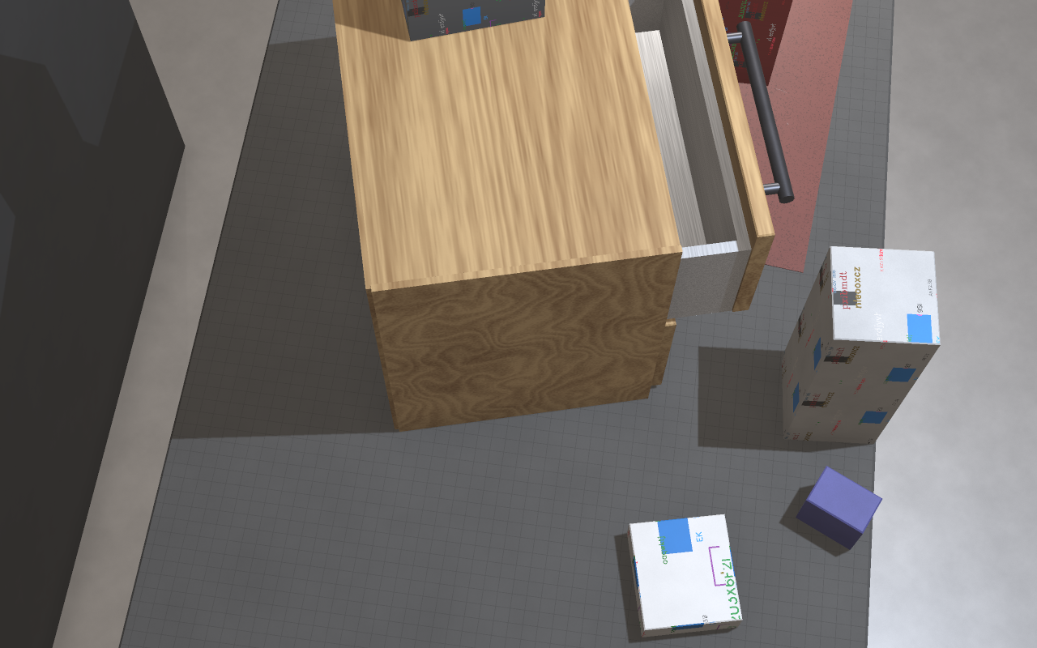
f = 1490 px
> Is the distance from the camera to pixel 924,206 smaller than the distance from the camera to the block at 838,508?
No
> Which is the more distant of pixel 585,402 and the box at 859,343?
Pixel 585,402
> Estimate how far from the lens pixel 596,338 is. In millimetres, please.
1062 mm
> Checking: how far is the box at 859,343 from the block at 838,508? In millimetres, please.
164 mm
